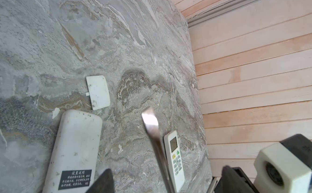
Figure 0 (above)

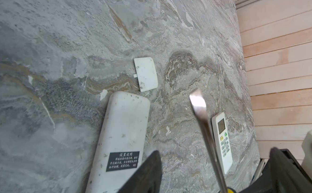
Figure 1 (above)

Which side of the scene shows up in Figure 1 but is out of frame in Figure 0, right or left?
left

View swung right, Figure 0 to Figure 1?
no

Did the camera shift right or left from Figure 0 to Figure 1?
left

